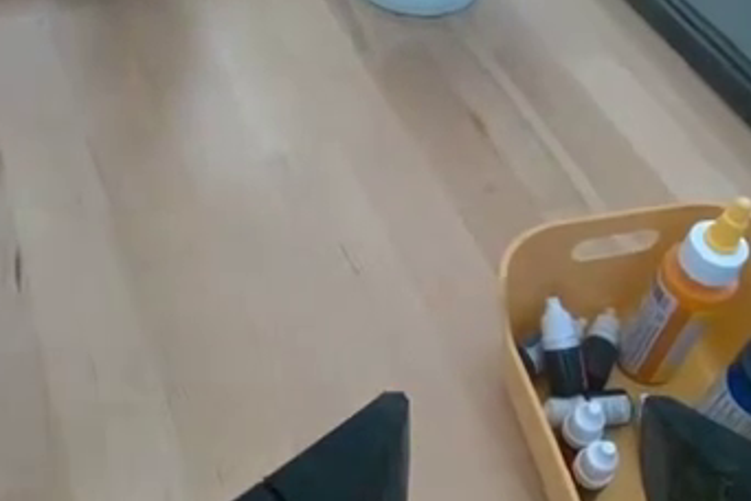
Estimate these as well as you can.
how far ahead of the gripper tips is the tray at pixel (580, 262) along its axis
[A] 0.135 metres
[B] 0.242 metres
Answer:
B
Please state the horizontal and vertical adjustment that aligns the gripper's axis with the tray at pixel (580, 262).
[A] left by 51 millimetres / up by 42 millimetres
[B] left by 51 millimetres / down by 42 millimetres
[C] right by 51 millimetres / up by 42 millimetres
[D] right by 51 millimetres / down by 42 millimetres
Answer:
D
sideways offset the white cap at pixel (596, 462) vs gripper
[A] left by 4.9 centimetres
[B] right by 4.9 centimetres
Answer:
B
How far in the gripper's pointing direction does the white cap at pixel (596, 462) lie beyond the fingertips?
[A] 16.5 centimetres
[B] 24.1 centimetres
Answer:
A
